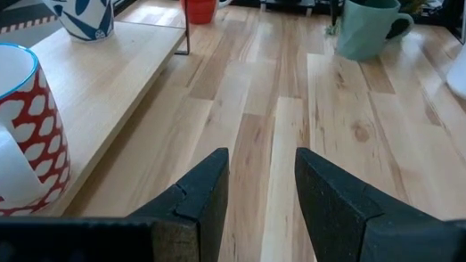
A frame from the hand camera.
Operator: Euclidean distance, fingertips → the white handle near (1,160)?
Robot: My estimate: 13.4cm.
